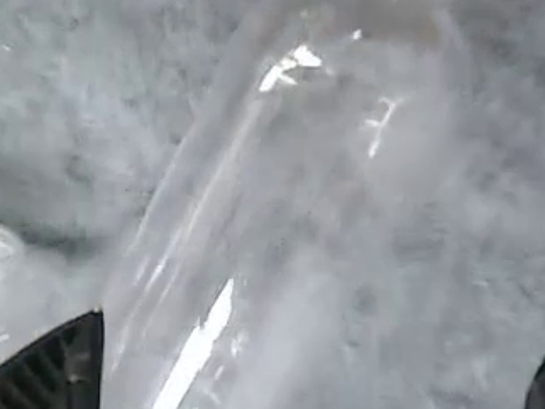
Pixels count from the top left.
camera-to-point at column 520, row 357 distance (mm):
178
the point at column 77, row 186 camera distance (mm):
158
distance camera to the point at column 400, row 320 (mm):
173
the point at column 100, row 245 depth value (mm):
164
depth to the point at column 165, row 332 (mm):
172
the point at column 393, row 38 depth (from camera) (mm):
152
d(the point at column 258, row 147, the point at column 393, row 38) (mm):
34
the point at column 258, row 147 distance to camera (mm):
158
